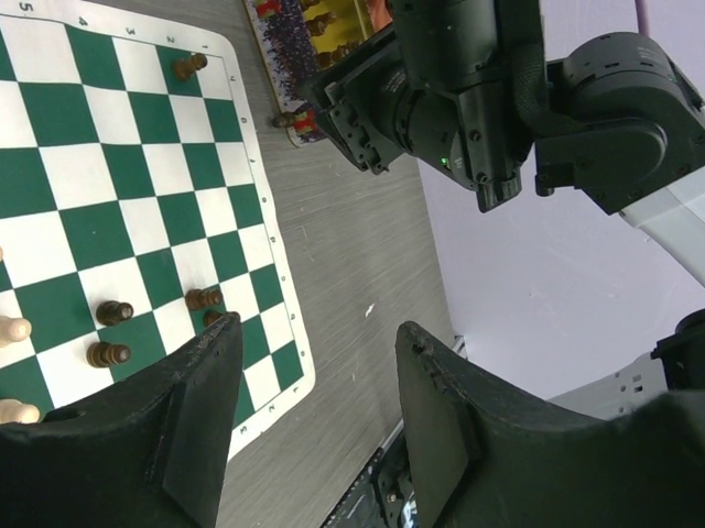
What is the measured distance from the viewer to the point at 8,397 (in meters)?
0.231

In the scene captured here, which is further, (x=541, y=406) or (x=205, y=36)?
(x=205, y=36)

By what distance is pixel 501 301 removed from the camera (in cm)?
81.4

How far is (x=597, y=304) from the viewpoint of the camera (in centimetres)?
74.8

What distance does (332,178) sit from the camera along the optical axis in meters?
0.552

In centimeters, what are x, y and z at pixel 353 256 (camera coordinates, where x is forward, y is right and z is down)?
(57.0, 0.0, -0.9)

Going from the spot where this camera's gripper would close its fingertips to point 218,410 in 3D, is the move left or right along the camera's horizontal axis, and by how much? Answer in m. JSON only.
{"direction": "left", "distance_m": 0.020}

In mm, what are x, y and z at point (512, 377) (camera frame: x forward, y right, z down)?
(840, 277, 198)

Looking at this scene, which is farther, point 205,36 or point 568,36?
point 568,36

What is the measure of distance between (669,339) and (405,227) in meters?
0.392

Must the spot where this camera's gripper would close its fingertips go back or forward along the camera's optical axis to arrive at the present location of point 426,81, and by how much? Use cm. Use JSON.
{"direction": "forward", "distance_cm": 10.3}

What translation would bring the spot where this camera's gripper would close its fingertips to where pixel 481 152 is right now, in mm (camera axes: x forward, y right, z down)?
(116, 82, -80)

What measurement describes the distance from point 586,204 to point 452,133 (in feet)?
1.783

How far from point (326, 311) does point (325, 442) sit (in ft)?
0.433

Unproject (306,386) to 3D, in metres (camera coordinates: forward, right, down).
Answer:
(0.456, -0.044, 0.118)

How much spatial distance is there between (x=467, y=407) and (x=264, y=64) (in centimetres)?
46.0

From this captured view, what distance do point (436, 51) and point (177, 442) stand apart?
21.9 centimetres

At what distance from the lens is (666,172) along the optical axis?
0.807 ft

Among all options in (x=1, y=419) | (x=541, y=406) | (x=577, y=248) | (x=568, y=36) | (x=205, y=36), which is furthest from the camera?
(x=577, y=248)

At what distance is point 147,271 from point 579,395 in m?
0.397

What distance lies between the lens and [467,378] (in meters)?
0.091

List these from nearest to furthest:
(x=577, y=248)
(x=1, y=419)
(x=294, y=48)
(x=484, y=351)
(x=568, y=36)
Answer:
(x=1, y=419), (x=294, y=48), (x=568, y=36), (x=577, y=248), (x=484, y=351)

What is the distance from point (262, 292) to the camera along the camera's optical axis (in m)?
0.418

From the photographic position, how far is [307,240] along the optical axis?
1.615 ft

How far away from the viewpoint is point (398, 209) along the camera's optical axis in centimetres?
71.1

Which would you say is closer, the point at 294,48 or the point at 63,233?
the point at 63,233

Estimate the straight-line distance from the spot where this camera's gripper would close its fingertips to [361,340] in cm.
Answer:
42.3
